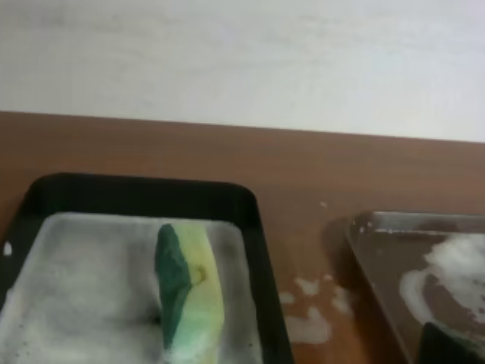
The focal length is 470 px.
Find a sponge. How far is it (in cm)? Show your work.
Position in the image: (184, 261)
Opposite edges: (161, 302), (220, 296)
Size in the image = √((220 − 161)² + (302 − 296)²) = 59 px
True size ≈ 3.8 cm
Distance = focal length × true size / size in the image = 470 × 3.8 / 59 = 30.3 cm
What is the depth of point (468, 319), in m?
0.34
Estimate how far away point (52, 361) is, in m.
0.28
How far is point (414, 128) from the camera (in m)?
0.63
